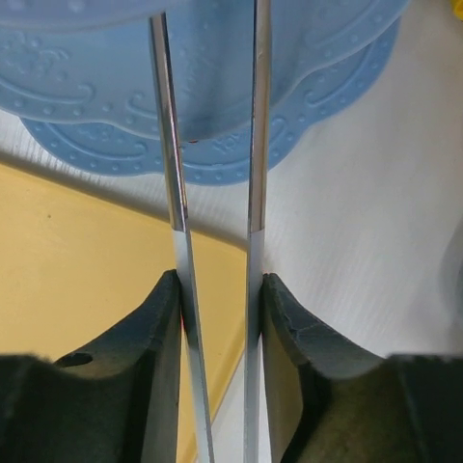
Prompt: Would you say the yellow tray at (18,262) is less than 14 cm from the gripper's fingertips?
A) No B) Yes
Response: A)

